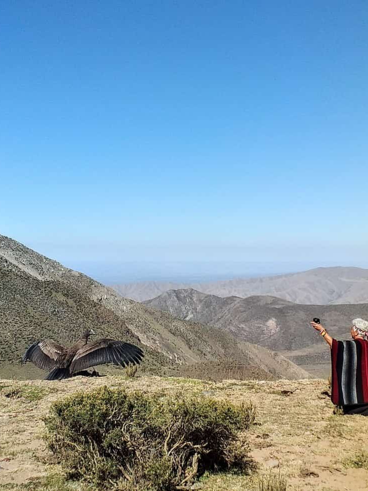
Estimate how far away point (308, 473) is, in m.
5.254
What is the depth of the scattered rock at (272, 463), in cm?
566.8
